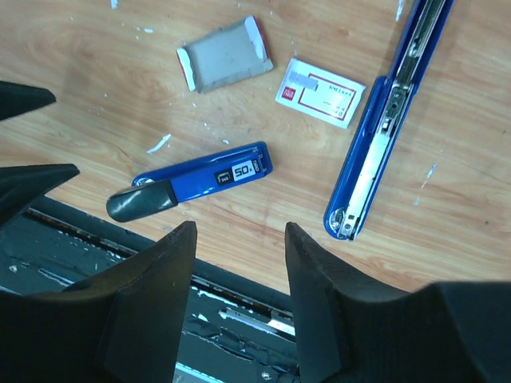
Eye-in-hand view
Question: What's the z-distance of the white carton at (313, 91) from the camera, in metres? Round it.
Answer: The camera is 0.27 m from the white carton at (313, 91).

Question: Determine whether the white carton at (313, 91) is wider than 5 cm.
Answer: no

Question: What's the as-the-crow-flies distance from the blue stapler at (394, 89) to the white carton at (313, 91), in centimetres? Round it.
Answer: About 6 cm, straight-line.

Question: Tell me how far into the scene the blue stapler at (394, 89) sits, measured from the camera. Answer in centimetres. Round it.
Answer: 24 cm, roughly.

